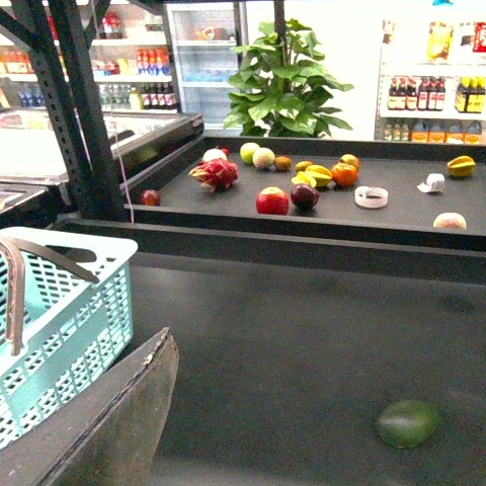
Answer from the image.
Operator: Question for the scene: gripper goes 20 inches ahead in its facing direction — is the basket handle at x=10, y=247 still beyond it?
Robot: No
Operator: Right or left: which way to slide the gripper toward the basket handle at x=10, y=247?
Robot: Left
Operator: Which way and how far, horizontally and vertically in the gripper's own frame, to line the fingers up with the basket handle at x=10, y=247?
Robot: 12.2 inches left, 5.4 inches down
